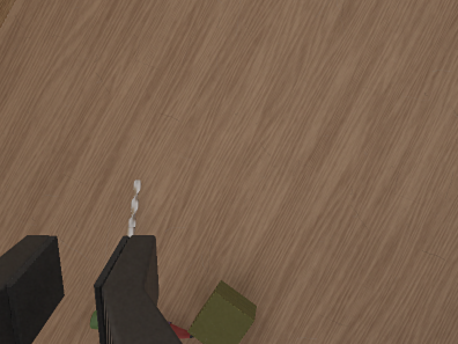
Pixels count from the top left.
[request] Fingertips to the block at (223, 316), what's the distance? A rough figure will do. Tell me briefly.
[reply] Distance from the fingertips to the block at (223, 316): 31 cm.
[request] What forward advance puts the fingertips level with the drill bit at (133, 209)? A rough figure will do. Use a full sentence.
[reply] The axial distance from the jaws to the drill bit at (133, 209) is 31 cm.
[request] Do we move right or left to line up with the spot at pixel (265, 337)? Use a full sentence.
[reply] To grasp the spot at pixel (265, 337), the jaws have to slide right.
